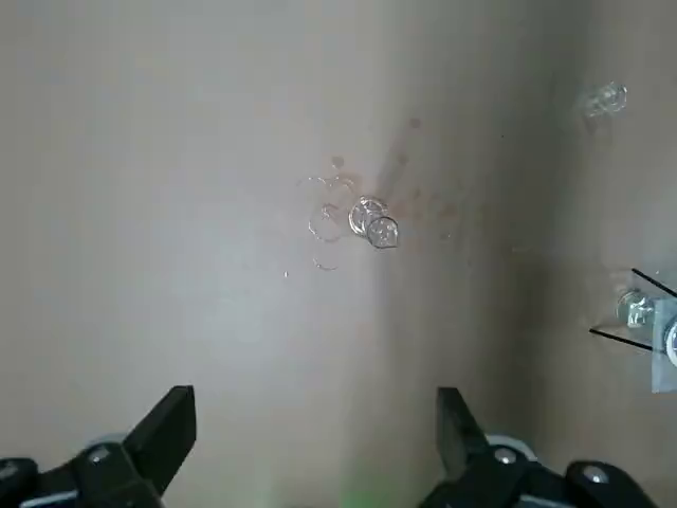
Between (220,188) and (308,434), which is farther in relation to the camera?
(308,434)

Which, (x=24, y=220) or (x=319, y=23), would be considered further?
(x=24, y=220)

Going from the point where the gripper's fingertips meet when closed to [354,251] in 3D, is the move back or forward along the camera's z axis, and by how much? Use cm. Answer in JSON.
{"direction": "forward", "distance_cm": 46.8}

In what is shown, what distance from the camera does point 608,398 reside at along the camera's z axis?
674mm

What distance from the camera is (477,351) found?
2.152 ft

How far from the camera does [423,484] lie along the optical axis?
696 millimetres

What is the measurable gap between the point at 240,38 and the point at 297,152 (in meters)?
0.174

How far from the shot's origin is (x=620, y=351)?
660 mm

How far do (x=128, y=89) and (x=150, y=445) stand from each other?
606 millimetres

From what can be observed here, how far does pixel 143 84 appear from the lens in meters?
0.577

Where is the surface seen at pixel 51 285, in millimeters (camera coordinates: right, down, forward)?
(-445, 39, 626)

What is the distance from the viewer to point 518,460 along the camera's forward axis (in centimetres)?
9.4

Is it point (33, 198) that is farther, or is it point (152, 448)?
point (33, 198)

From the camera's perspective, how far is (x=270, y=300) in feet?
2.085

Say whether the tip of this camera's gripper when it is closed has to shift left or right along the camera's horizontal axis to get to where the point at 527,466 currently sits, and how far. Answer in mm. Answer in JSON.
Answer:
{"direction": "right", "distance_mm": 51}

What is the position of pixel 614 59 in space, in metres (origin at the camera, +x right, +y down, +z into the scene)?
(0.392, -0.286, 0.582)

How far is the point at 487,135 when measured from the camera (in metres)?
0.598

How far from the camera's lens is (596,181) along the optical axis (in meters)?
0.612

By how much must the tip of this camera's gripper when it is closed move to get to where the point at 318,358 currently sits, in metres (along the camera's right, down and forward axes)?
(-0.026, 0.106, 0.497)

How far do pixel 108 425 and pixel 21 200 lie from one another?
378mm

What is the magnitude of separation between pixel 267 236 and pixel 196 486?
0.447m

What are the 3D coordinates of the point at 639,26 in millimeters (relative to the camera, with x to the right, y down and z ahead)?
(421, -328, 575)

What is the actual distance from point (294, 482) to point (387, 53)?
69.3 centimetres

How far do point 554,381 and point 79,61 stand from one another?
0.866 metres

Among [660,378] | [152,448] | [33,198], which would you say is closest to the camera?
[152,448]

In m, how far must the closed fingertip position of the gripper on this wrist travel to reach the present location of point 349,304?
0.484

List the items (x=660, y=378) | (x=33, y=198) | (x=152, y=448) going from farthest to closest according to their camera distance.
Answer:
(x=33, y=198) > (x=660, y=378) > (x=152, y=448)
